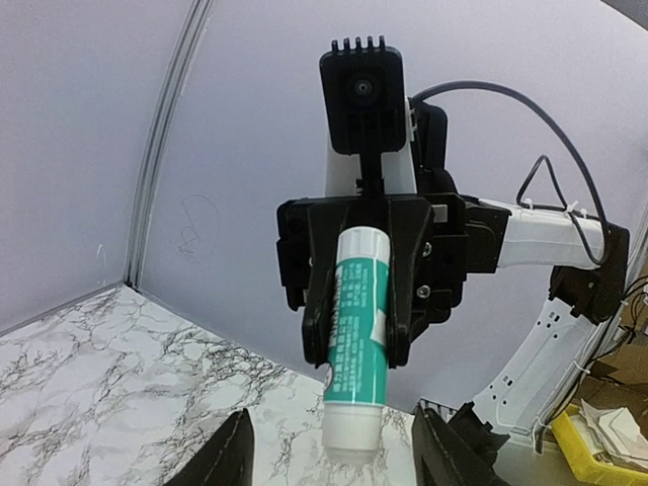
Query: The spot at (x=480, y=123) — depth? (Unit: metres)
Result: Depth: 0.531 m.
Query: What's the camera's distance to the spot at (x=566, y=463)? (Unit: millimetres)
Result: 518 mm.
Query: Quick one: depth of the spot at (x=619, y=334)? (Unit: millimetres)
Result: About 518 mm from the camera.
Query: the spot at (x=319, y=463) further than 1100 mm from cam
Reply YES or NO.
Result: NO
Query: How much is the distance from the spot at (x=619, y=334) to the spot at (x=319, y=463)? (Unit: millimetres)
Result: It comes to 634 mm.
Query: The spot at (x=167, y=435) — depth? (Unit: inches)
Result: The depth is 15.0 in.
